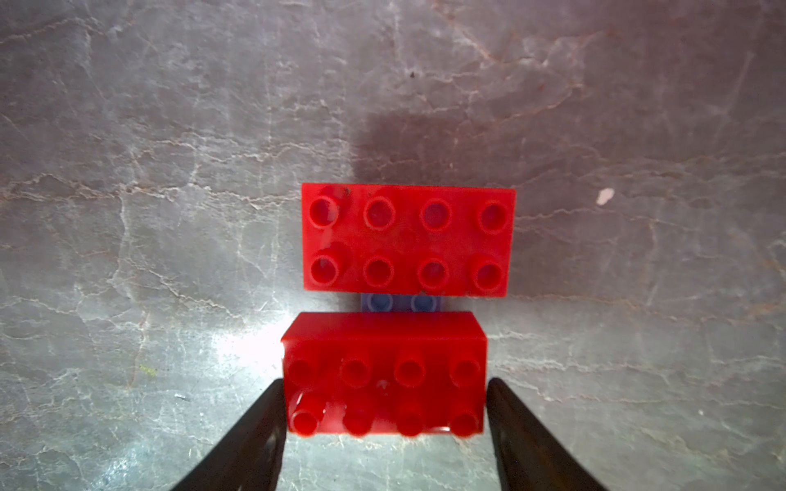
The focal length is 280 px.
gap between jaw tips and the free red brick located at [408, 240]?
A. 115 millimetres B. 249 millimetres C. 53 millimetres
C.
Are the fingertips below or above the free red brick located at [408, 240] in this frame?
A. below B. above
A.
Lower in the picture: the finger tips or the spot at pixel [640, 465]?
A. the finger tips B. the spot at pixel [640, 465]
B.
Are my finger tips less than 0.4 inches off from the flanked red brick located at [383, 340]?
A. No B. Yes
A.
